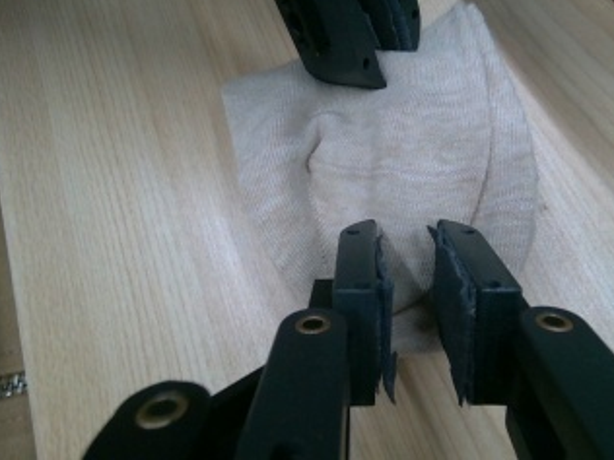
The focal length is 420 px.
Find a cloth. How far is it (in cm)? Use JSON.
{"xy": [407, 154], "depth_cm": 10.0}
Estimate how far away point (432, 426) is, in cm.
10.9
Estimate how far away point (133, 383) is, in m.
0.119
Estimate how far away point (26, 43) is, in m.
0.165
